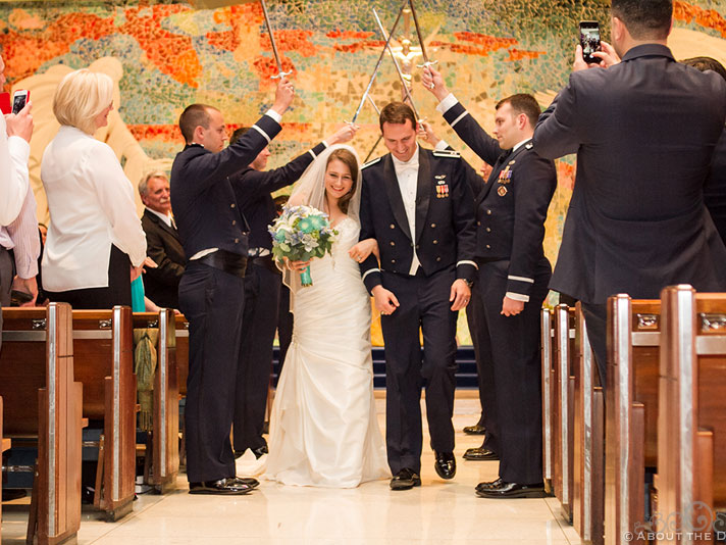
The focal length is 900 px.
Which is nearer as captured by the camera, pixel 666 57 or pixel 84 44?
pixel 666 57

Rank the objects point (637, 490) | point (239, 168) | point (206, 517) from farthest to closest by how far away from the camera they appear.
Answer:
point (239, 168), point (206, 517), point (637, 490)

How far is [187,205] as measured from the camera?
16.4 ft

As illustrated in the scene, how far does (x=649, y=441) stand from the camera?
2.75 metres

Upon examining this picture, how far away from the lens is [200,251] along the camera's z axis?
4910 millimetres

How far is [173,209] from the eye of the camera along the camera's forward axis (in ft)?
17.1

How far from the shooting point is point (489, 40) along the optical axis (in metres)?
12.3

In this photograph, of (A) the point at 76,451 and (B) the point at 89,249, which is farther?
(B) the point at 89,249

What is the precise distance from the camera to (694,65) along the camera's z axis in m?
3.62

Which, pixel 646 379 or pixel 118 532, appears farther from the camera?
pixel 118 532

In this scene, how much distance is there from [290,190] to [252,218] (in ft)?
18.8

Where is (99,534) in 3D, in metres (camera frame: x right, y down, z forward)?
(-1.12, 1.12, 3.83)

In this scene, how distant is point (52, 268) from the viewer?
14.0ft

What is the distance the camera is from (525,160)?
474 cm

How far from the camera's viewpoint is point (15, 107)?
3834 millimetres

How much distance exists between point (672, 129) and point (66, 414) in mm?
2440

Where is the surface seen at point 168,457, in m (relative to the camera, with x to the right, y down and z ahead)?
(-1.05, 1.00, 4.87)

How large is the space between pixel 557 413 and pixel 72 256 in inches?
95.2

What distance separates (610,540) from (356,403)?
94.4 inches

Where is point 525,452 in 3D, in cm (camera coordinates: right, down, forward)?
(83, 92, 461)

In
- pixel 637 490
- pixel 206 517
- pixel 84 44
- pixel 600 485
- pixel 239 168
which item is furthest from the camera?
pixel 84 44

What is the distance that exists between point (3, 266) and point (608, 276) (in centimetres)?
232

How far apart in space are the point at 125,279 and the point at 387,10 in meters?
8.87
